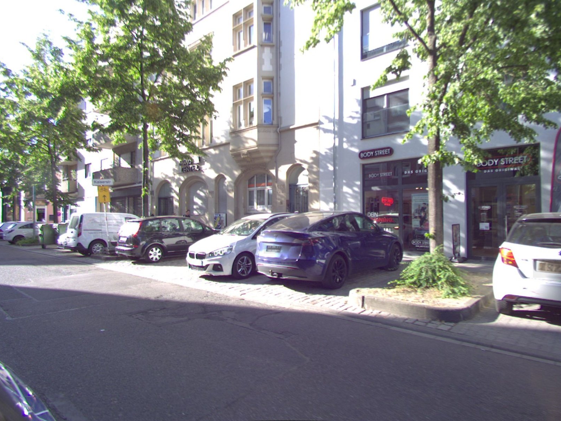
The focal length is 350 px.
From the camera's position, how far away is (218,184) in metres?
19.8

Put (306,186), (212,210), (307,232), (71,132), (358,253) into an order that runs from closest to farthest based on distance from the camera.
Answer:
(307,232)
(358,253)
(306,186)
(212,210)
(71,132)

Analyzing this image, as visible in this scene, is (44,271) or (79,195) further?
(79,195)

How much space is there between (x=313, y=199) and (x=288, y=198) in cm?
160

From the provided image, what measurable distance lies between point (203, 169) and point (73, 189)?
21042mm

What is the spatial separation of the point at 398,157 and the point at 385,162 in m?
0.59

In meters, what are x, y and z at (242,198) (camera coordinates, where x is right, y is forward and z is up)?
(-1.97, 18.42, 0.62)

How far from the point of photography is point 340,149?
14.1 metres

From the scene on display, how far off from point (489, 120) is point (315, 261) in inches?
192

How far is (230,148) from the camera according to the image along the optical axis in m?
18.8

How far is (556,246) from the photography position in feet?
14.8

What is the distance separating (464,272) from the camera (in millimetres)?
6150

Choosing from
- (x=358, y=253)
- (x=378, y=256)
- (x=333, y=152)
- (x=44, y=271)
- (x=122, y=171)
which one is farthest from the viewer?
(x=122, y=171)

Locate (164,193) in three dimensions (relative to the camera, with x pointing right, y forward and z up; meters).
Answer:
(-7.77, 23.81, 1.14)

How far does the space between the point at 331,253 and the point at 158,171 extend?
1972cm

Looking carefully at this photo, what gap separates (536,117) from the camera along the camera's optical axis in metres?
6.46

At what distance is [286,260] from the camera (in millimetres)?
6976

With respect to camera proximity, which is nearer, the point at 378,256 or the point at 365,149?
the point at 378,256

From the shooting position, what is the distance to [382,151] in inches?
503

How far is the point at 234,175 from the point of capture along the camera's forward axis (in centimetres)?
1857

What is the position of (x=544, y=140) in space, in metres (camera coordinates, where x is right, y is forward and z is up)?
(7.32, 9.47, 1.87)

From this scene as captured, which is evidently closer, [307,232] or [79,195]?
[307,232]

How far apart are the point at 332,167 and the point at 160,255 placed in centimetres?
738
